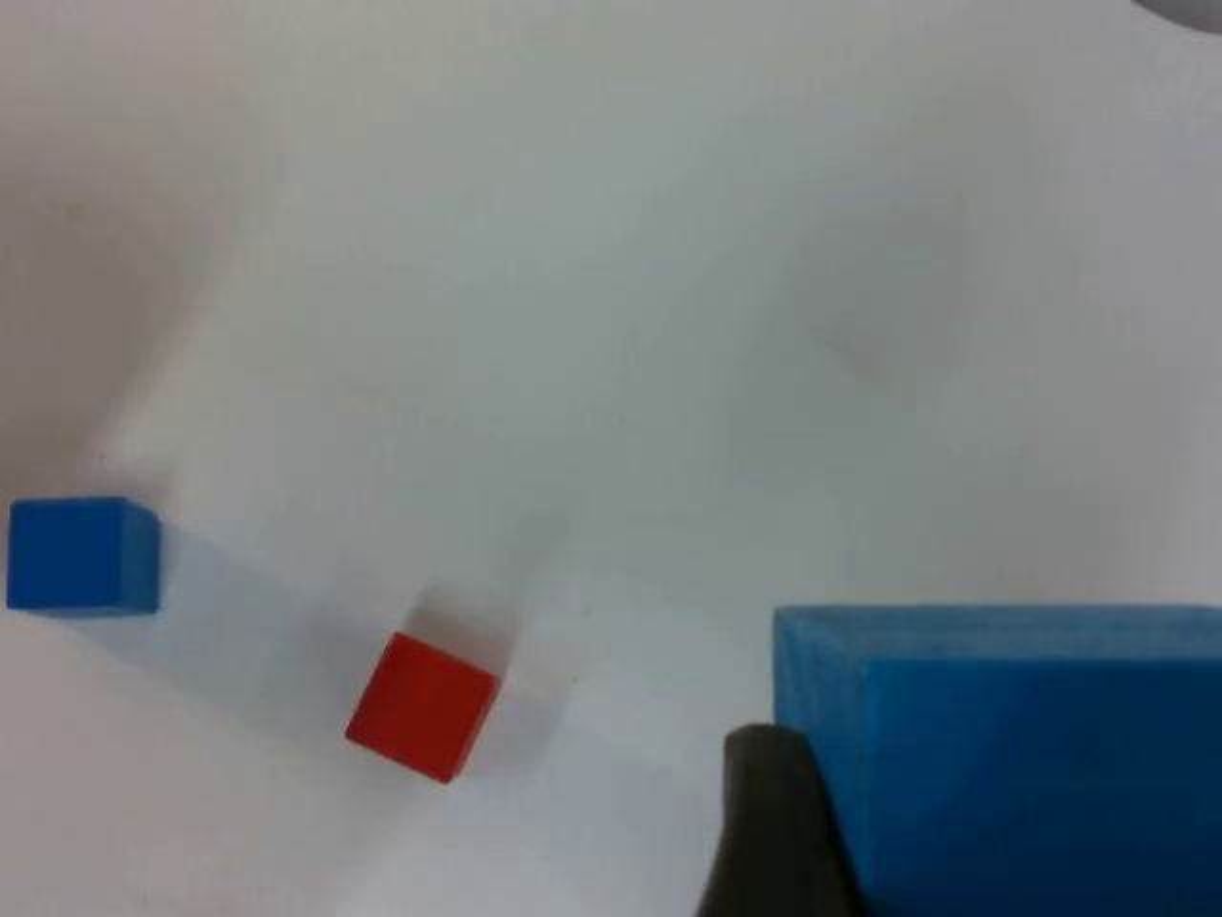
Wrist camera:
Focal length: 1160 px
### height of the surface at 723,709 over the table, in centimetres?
0.0

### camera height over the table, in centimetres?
33.0

